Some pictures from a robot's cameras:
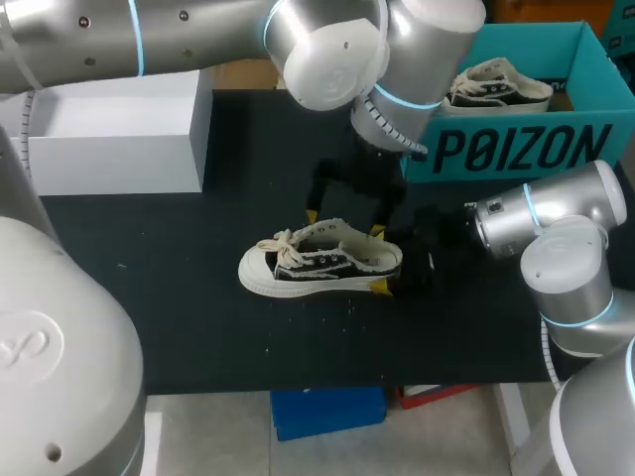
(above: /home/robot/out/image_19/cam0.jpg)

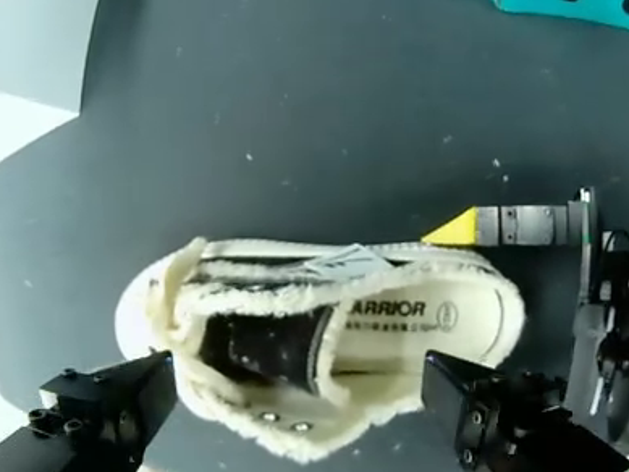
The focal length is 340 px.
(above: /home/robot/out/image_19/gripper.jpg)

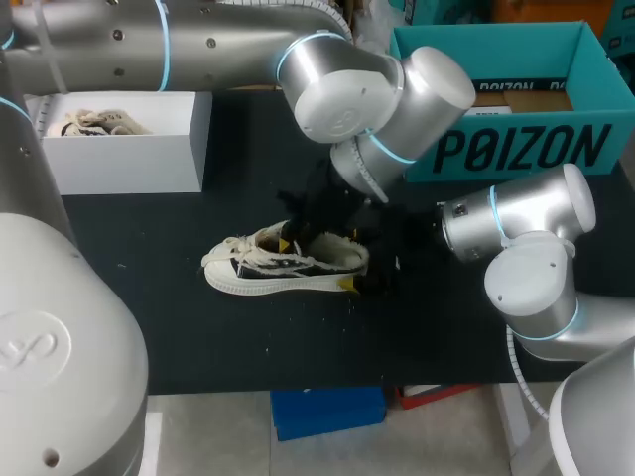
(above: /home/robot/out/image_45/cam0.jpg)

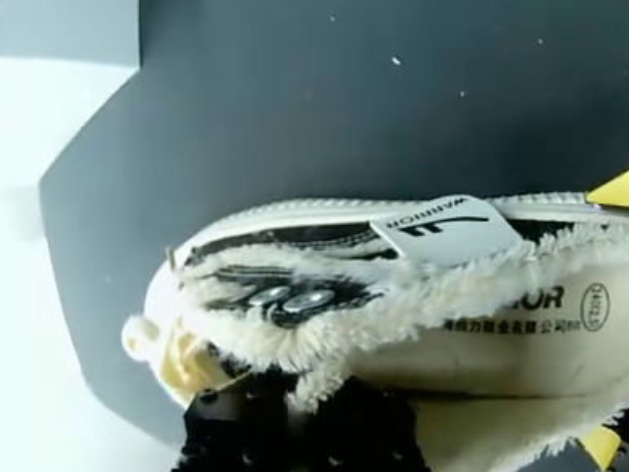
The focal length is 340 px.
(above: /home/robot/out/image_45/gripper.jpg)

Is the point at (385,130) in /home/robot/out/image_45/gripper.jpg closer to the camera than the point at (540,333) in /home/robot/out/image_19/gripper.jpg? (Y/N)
Y
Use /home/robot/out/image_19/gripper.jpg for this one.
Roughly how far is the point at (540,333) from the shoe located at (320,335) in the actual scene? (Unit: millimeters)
162 millimeters
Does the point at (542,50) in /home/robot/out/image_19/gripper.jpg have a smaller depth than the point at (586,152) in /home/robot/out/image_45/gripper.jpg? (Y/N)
N
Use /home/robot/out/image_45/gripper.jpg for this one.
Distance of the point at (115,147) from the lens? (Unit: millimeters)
261 millimeters
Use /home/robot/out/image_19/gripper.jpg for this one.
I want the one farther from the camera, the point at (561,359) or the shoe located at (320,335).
the point at (561,359)
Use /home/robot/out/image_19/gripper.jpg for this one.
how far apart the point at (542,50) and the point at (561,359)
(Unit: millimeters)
226 millimeters
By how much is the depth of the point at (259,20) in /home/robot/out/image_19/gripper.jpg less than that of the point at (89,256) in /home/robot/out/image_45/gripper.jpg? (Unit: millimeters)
97 millimeters
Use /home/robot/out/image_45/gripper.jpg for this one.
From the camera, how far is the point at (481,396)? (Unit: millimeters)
104 millimeters
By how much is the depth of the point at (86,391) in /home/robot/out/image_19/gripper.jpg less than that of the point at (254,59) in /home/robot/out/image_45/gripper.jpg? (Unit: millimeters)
112 millimeters
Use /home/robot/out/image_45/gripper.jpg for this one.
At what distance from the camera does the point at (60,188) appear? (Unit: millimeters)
356 millimeters
